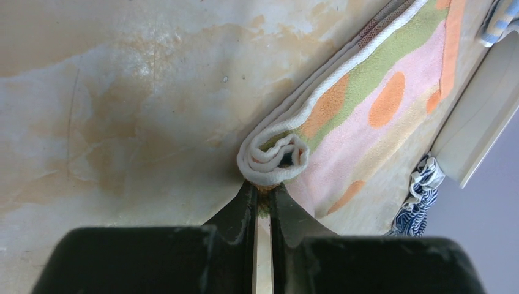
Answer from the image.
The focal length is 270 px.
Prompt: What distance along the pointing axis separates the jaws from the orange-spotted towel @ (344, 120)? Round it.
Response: The orange-spotted towel @ (344, 120) is 0.05 metres ahead.

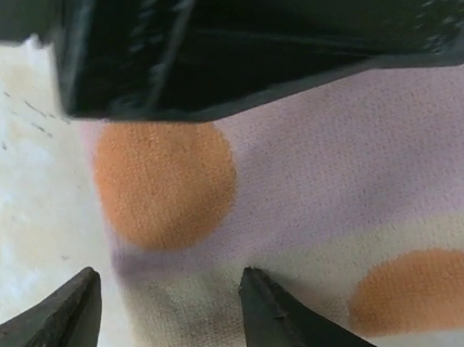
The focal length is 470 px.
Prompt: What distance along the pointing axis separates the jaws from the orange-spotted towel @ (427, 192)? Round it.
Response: The orange-spotted towel @ (427, 192) is 0.01 metres ahead.

